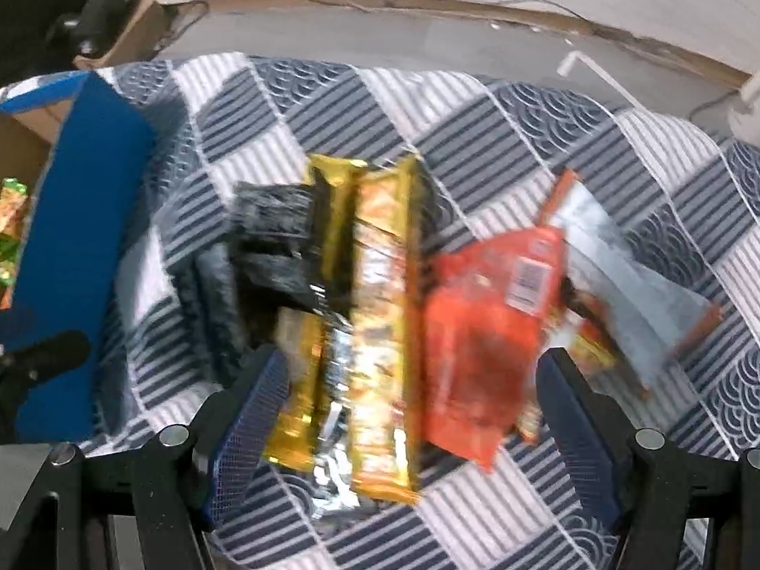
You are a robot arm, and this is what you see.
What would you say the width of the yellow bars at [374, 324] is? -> approximately 4.0 centimetres
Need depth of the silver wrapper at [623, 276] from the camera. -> approximately 23.1 centimetres
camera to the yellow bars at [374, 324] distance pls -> approximately 24.7 centimetres
